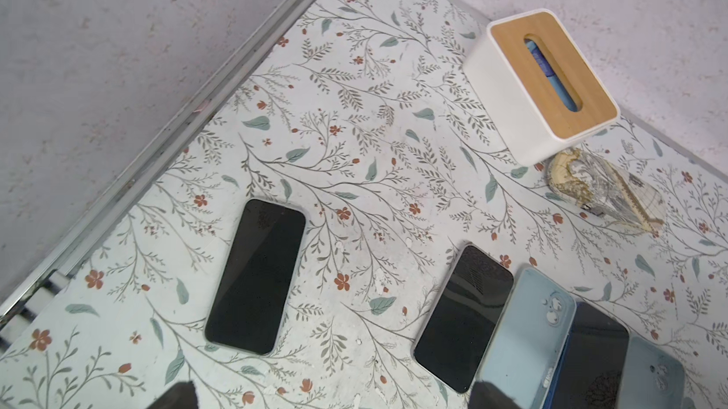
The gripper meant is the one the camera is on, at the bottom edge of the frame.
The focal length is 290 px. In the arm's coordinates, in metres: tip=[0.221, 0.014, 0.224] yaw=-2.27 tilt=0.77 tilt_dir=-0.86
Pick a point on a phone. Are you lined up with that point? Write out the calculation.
Phone: at (251, 296)
Spot straight below the gripper: (306, 348)
Gap right in the image ~ -0.056 m
Gap up in the image ~ 0.048 m
Image right, in the arm's axes = (cos(yaw), sin(yaw)) = (cos(-2.27), sin(-2.27)) = (-0.644, -0.765)
Image up, in the arm's axes = (-sin(yaw), cos(yaw)) = (0.765, -0.644)
Move = gap right * image right + gap up * image up = -0.056 * (-0.644, -0.765) + 0.048 * (0.765, -0.644) = (0.073, 0.012) m
Goal = tip + move = (0.221, 0.014) + (0.073, 0.012) = (0.294, 0.026) m
Length of the move = sqrt(0.073**2 + 0.012**2) = 0.074 m
Lined up (within 0.02 m)? 0.074 >= 0.02, so no
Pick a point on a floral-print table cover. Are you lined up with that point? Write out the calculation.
Floral-print table cover: at (356, 130)
Spot straight below the gripper: (306, 348)
Gap right in the image ~ 0.058 m
Gap up in the image ~ 0.246 m
Image right, in the arm's axes = (cos(yaw), sin(yaw)) = (cos(-2.27), sin(-2.27)) = (-0.644, -0.765)
Image up, in the arm's axes = (-sin(yaw), cos(yaw)) = (0.765, -0.644)
Move = gap right * image right + gap up * image up = 0.058 * (-0.644, -0.765) + 0.246 * (0.765, -0.644) = (0.151, -0.203) m
Goal = tip + move = (0.221, 0.014) + (0.151, -0.203) = (0.372, -0.189) m
Length of the move = sqrt(0.151**2 + (-0.203)**2) = 0.253 m
Lined up (within 0.02 m)? 0.253 >= 0.02, so no
